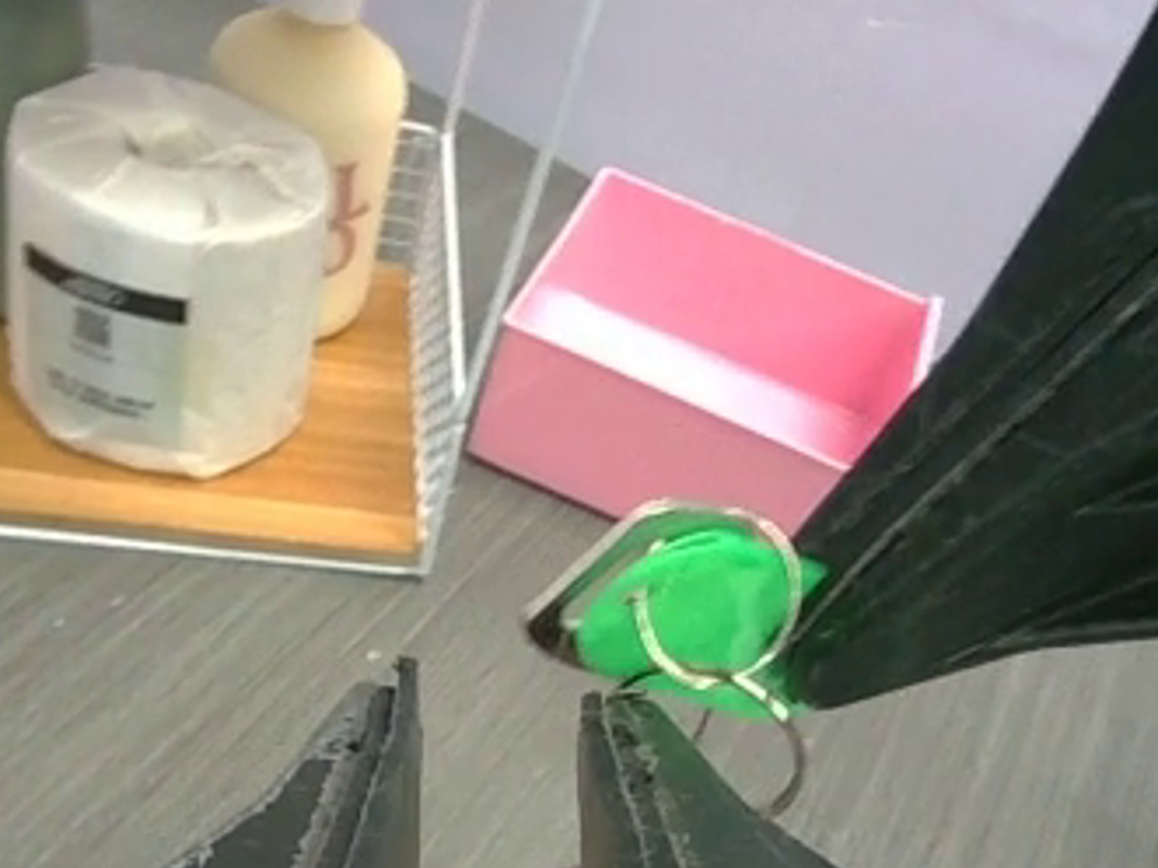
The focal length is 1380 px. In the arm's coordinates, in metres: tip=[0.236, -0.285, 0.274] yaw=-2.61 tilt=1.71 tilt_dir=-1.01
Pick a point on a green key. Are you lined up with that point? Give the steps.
Green key: at (704, 603)
Going straight down, the gripper lands at: (507, 725)
Offset right in the image ≈ 0.017 m
Offset up in the image ≈ 0.005 m
Image right, in the arm's axes = (cos(yaw), sin(yaw)) = (cos(-2.61), sin(-2.61)) = (-0.862, -0.507)
Image up, in the arm's axes = (-sin(yaw), cos(yaw)) = (0.507, -0.862)
Move = offset right × image right + offset up × image up = 0.017 × (-0.862, -0.507) + 0.005 × (0.507, -0.862) = (-0.012, -0.013) m
Goal = tip + move = (0.236, -0.285) + (-0.012, -0.013) = (0.224, -0.298) m
Length of the move = √((-0.012)² + (-0.013)²) = 0.018 m
Lined up (within 0.02 m)? 0.018 < 0.02, so yes
